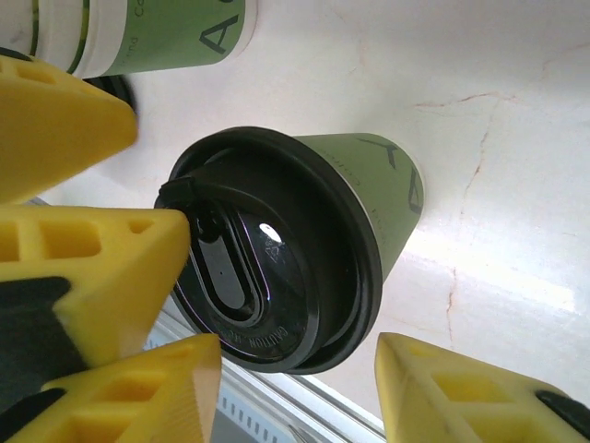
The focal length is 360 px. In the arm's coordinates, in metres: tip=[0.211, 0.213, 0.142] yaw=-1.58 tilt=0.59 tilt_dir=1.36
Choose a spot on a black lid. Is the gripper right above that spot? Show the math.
Black lid: at (281, 277)
Where the gripper would land: (315, 333)
Gap right in the image ≈ -0.011 m
Gap up in the image ≈ 0.015 m
Image right, in the arm's axes = (cos(yaw), sin(yaw)) = (cos(-1.58), sin(-1.58)) = (-0.009, -1.000)
Image up, in the arm's axes = (-sin(yaw), cos(yaw)) = (1.000, -0.009)
Move = gap right · image right + gap up · image up = -0.011 · (-0.009, -1.000) + 0.015 · (1.000, -0.009) = (0.015, 0.011) m
Target = tip + move = (0.211, 0.213) + (0.015, 0.011) = (0.226, 0.224) m
Distance to move = √(0.015² + 0.011²) = 0.019 m
Lined up (within 0.02 m)? 0.019 < 0.02, so yes
